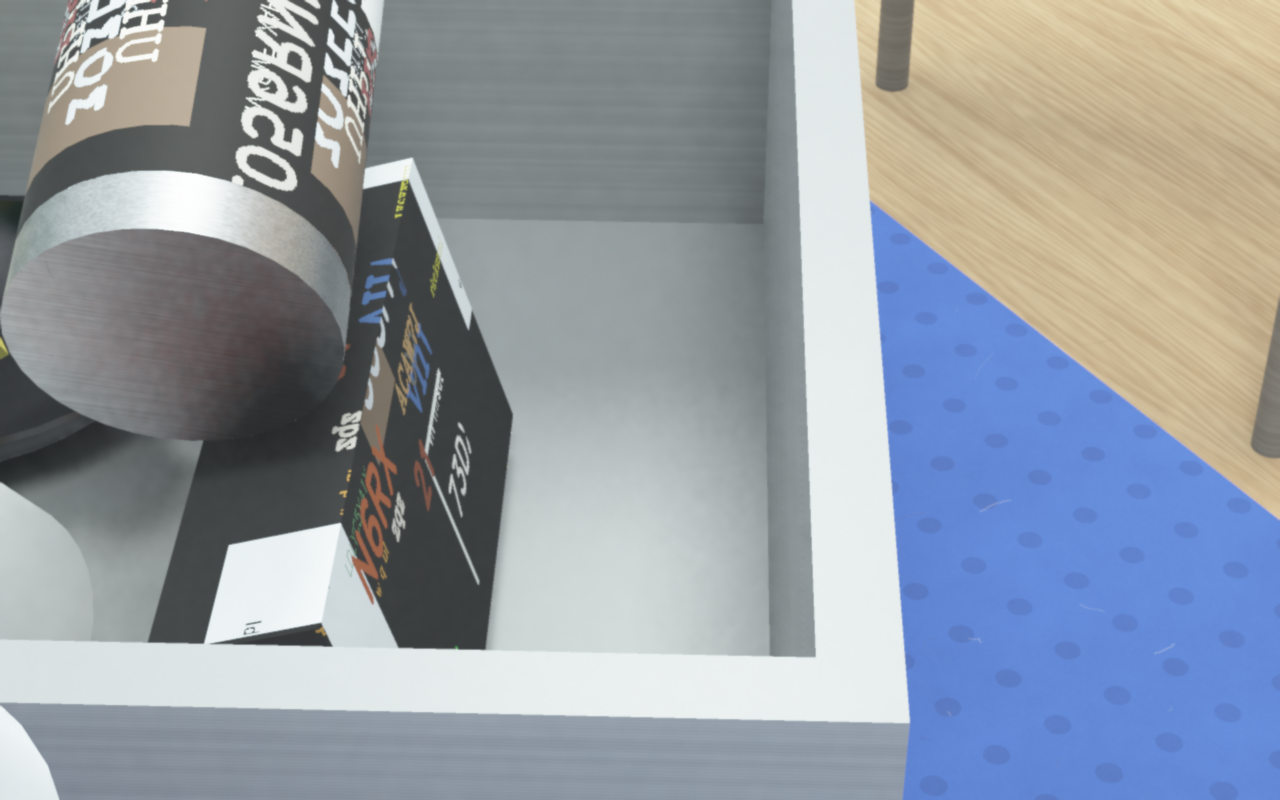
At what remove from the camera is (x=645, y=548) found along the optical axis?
2.148 feet

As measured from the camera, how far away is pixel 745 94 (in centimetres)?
74.9

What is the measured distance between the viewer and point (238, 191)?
48.7 cm

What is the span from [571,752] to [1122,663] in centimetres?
28.2

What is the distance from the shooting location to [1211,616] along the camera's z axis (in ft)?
2.093

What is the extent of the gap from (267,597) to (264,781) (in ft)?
0.413

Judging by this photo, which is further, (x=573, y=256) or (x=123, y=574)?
(x=573, y=256)

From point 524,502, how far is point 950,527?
11.6 cm

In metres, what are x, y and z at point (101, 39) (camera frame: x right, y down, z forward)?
(-0.113, -0.076, 0.514)

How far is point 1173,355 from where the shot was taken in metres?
1.773

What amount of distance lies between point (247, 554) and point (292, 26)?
0.112 meters

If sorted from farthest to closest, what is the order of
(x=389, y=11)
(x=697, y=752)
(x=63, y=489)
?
(x=389, y=11) → (x=63, y=489) → (x=697, y=752)

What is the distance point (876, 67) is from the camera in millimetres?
2067

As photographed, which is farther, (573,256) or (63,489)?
(573,256)

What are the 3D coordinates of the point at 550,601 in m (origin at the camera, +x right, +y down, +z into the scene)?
(-0.023, 0.052, 0.638)

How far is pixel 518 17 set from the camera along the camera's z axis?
2.413 ft

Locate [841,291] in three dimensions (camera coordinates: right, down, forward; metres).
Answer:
(0.038, -0.020, 0.459)

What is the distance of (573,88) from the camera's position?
75.0cm

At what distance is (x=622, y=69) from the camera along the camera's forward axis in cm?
74.5

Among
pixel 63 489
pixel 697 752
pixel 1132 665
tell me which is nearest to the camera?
pixel 697 752

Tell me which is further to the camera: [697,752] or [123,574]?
[123,574]

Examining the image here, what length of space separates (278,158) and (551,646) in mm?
177

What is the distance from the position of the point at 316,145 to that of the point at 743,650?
0.188m
